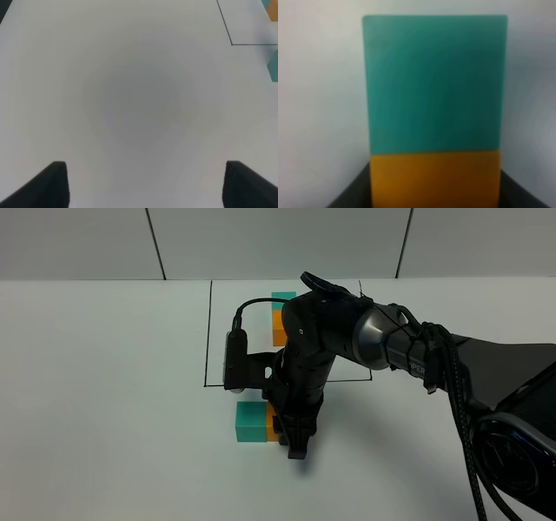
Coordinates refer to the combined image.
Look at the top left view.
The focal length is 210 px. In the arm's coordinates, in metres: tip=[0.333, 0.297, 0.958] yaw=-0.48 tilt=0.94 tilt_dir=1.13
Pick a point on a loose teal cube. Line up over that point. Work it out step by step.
Loose teal cube: pixel (274, 69)
Going straight down, the gripper lands at: (146, 207)
Offset right in the image: about 0.246 m
Offset up in the image: about 0.234 m
Image right, in the arm's axes = (cos(yaw), sin(yaw)) = (cos(-0.48), sin(-0.48)) = (0.887, -0.462)
Image up, in the arm's axes = (-sin(yaw), cos(yaw)) = (0.462, 0.887)
Move = offset right * image right + offset up * image up = 0.246 * (0.887, -0.462) + 0.234 * (0.462, 0.887) = (0.326, 0.094) m
Target = tip + move = (0.333, 0.297) + (0.326, 0.094) = (0.659, 0.391) m
Length of the move = sqrt(0.326^2 + 0.094^2) = 0.339 m
Lined up to begin with (within 0.02 m)? 0.339 >= 0.02, so no
